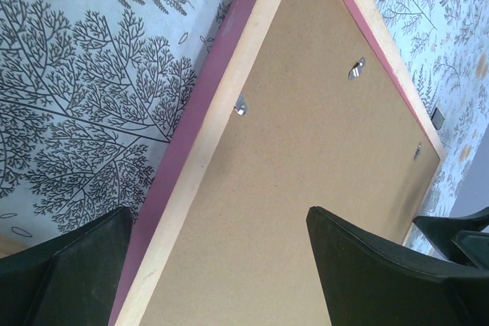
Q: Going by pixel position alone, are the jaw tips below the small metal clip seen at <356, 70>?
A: Yes.
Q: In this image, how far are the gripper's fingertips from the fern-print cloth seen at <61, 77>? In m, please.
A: About 0.091m from the fern-print cloth seen at <61, 77>.
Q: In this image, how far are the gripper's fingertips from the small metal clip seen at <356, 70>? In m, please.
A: About 0.172m from the small metal clip seen at <356, 70>.
